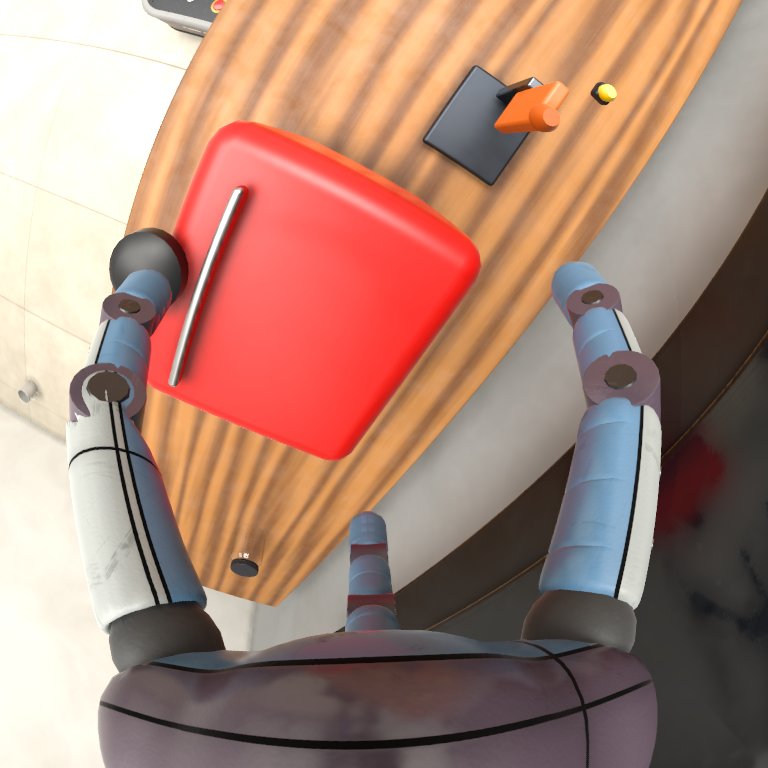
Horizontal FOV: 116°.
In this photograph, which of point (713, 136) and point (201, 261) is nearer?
point (201, 261)

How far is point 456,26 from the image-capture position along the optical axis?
315 mm

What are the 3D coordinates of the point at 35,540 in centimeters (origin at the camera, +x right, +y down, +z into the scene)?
(-169.7, 76.2, 117.4)

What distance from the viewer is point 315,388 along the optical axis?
27.0 centimetres

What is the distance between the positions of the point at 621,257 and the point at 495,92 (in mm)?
340

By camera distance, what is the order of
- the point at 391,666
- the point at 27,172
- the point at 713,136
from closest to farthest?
the point at 391,666, the point at 713,136, the point at 27,172

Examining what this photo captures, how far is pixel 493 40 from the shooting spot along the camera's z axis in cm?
32.4

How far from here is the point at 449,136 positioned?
39.3cm

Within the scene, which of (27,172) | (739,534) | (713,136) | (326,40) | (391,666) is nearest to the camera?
(391,666)

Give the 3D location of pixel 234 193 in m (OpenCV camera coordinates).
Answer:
(-0.081, -0.103, 0.177)

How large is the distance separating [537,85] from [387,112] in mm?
187

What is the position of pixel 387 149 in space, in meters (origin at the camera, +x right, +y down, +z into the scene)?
(0.004, -0.293, 0.411)

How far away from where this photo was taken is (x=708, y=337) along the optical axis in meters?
0.252

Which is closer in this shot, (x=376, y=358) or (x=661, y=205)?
(x=376, y=358)

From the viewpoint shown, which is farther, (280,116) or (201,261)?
(280,116)

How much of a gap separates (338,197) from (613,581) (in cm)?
21.4

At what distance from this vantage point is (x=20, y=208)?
94.4 centimetres

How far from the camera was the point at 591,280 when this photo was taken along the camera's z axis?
9.7 cm

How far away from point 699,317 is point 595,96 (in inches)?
8.71

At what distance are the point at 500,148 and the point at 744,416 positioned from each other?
1.324 feet

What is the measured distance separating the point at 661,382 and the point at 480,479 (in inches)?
16.04

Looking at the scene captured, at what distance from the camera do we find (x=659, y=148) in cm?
48.0

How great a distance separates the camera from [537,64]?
0.340 meters
